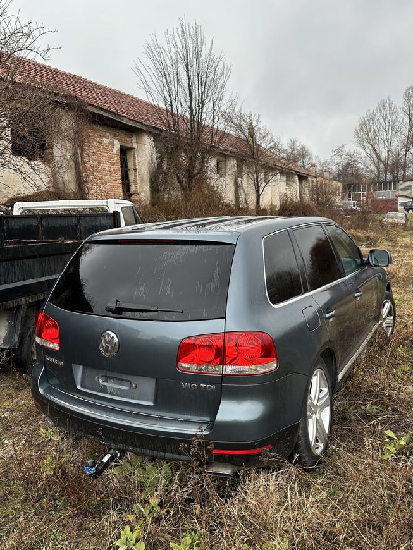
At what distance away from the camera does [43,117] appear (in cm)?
886

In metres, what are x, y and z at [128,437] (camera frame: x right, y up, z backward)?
(-0.42, -0.87, -2.14)

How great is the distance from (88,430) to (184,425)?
2.12 ft

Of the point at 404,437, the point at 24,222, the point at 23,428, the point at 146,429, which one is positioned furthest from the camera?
the point at 24,222

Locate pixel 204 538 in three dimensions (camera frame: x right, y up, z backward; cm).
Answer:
(-1, -122, -184)

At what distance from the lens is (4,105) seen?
715cm

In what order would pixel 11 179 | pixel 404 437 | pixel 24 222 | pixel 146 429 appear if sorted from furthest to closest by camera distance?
pixel 11 179, pixel 24 222, pixel 404 437, pixel 146 429

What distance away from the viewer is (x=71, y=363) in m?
2.41

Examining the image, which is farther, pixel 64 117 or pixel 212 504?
pixel 64 117

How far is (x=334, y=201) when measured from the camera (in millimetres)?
25823

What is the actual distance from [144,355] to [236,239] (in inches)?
32.1

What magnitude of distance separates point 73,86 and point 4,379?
1424 centimetres

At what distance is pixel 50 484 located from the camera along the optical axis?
2432mm

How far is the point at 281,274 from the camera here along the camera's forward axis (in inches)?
97.0

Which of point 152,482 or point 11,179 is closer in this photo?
point 152,482

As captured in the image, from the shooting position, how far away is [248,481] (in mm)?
2226

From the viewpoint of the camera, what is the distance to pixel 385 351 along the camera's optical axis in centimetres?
427

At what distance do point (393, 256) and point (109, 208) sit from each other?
33.4 feet

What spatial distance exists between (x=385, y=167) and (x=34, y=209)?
234 ft

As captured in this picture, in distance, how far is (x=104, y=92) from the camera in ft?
59.4

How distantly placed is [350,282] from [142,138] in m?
15.0

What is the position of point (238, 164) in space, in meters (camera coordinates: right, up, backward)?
(1.84, 6.45, -23.10)

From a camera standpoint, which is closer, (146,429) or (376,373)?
(146,429)
